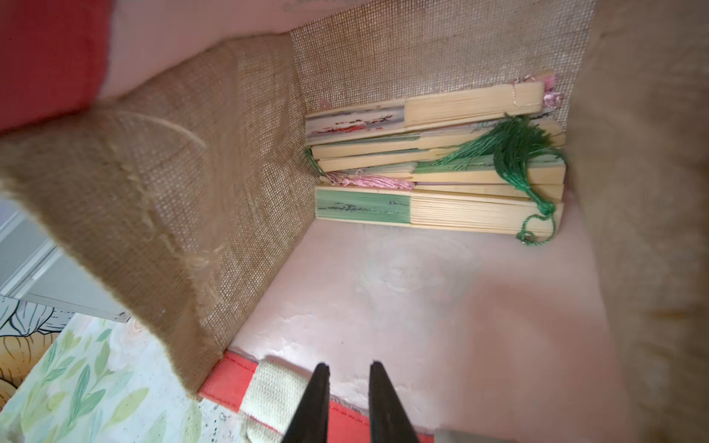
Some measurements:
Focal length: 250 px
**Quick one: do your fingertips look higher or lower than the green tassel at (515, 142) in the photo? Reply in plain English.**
In the photo, the fingertips appear lower than the green tassel at (515, 142).

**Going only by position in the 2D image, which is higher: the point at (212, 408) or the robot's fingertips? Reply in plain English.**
The robot's fingertips are higher in the 2D image.

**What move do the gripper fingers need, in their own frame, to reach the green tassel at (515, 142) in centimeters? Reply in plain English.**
11.9 cm right, 6.1 cm up and 12.5 cm forward to reach the green tassel at (515, 142).

